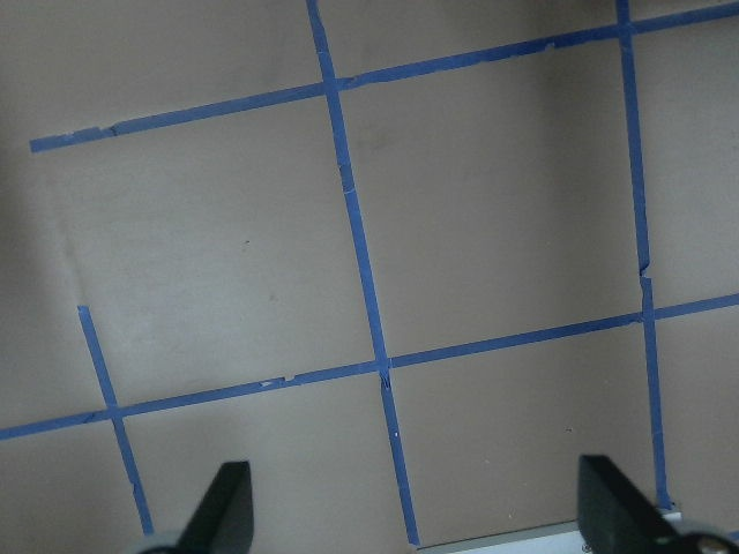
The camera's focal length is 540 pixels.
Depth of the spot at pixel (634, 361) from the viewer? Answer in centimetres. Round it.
48 centimetres, roughly.

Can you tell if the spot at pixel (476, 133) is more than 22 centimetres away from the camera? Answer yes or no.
Yes

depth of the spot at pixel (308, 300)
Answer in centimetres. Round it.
Maybe 47 centimetres.

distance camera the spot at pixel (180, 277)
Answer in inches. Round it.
About 18 inches.

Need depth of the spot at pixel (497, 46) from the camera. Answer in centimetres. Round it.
Maybe 42 centimetres.

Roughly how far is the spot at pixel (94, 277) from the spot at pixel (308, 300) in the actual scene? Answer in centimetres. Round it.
Somewhere around 18 centimetres.

